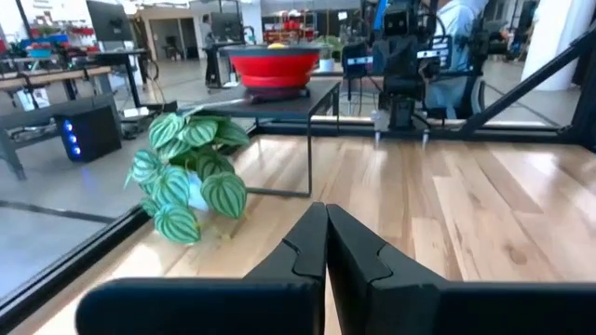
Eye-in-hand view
Could you check if the point at (196, 273) is closer to the camera than 80 centimetres? Yes or no?
Answer:
Yes.
Could you check if the point at (28, 182) is closer to the camera than 700 centimetres? Yes or no?
Answer:
Yes.
Could you check if the point at (412, 69) is closer to the camera than 80 centimetres? Yes or no?
Answer:
Yes.
Could you check if the point at (22, 290) is closer to the camera than 50 centimetres? Yes or no?
Answer:
Yes.
